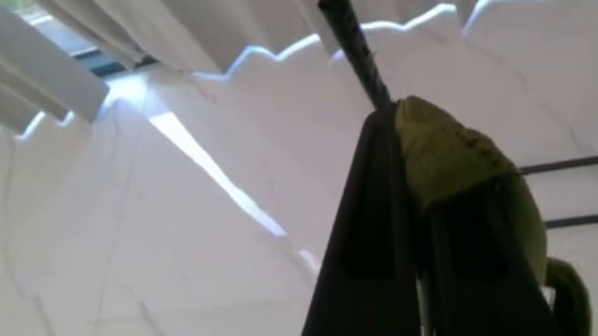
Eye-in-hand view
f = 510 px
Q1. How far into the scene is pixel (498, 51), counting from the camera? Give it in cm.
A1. Looks like 137.4 cm.

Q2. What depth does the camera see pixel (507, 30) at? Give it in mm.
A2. 1391 mm or so.

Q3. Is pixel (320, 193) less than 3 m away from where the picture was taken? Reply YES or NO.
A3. YES

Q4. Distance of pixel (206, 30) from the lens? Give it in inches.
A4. I'd say 63.4 in.

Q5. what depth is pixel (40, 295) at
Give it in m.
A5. Roughly 1.633 m from the viewpoint.

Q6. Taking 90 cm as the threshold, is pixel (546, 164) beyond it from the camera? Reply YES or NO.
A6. YES

